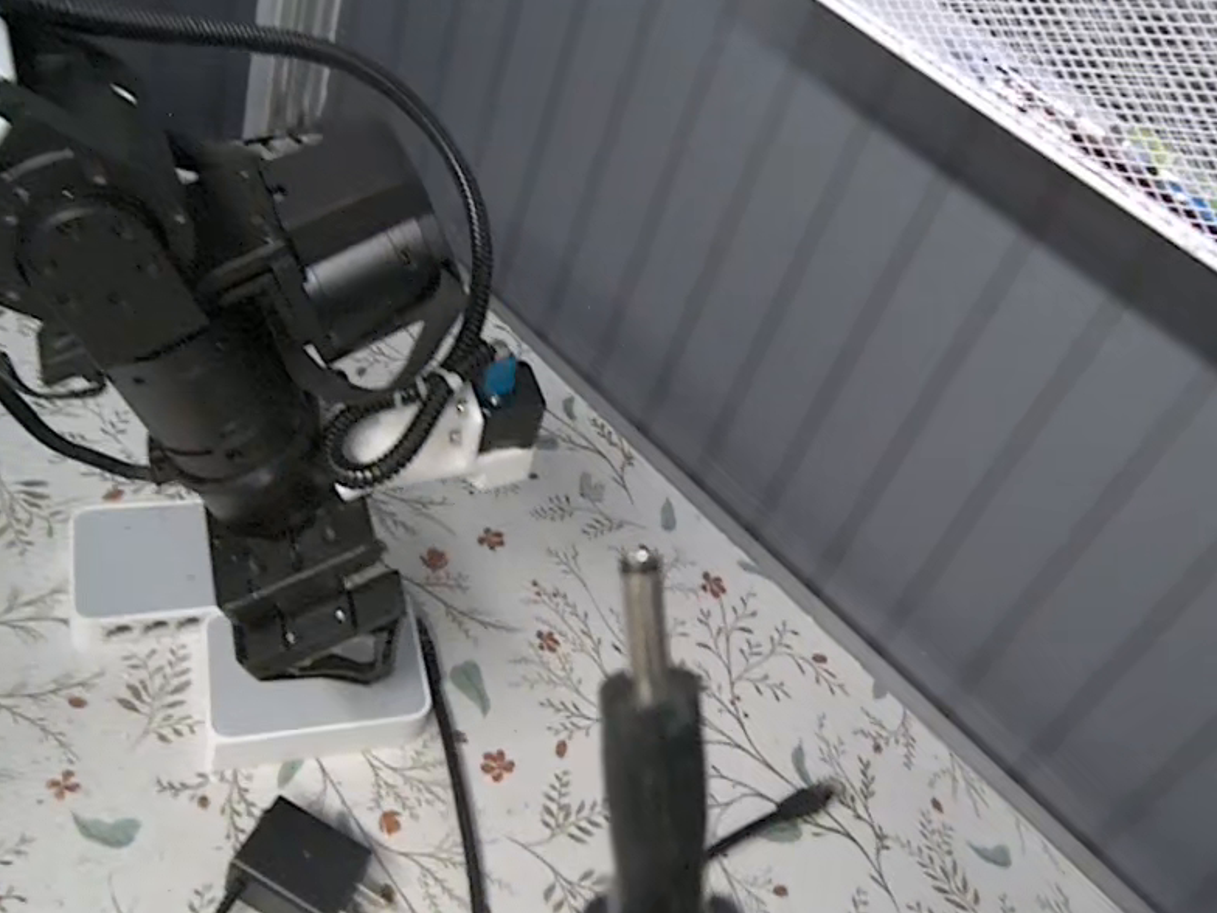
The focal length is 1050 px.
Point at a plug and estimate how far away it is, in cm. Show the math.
Position in the image: (301, 864)
Opposite edges: (247, 837), (355, 905)
Apparent size = √((355 − 247)² + (905 − 837)²) = 128 px
Physical size ≈ 5.3 cm
Depth = focal length × physical size ÷ apparent size = 1050 × 5.3 ÷ 128 = 43.5 cm
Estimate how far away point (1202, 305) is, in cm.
53.0
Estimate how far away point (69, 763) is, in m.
0.464
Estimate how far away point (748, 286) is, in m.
0.704
